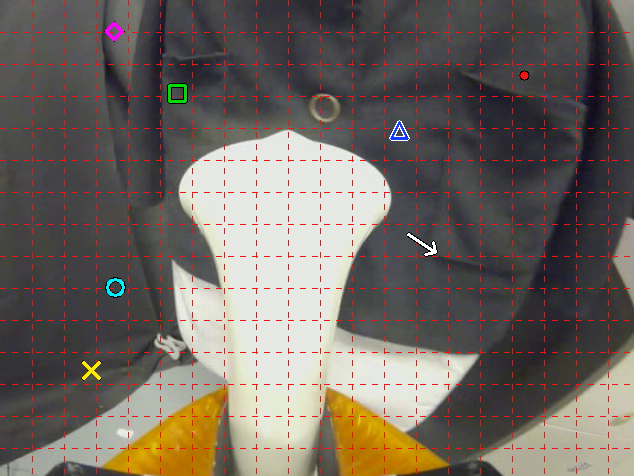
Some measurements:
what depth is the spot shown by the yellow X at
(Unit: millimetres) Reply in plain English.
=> The distance between the lens and the spot shown by the yellow X is 931 mm.
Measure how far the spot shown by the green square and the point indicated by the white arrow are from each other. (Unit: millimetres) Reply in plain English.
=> The spot shown by the green square and the point indicated by the white arrow sit about 241 mm from each other.
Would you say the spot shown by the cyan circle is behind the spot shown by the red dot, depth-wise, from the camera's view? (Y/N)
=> Y
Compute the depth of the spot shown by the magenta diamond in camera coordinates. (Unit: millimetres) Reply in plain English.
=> Relative to the camera, the spot shown by the magenta diamond sits at a depth of 570 mm.
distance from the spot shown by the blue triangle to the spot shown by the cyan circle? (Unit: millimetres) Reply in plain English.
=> The spot shown by the blue triangle and the spot shown by the cyan circle sit about 986 mm from each other.
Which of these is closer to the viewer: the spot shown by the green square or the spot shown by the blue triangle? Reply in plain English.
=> From the camera's viewpoint, the closer of the spot shown by the green square and the spot shown by the blue triangle is the spot shown by the blue triangle.
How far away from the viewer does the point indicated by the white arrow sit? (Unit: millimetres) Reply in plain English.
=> Seen from the camera, the point indicated by the white arrow lies at a depth of 226 mm.
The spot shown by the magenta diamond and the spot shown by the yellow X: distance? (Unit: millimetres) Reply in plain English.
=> The 3D distance between the spot shown by the magenta diamond and the spot shown by the yellow X comes to 1219 mm.
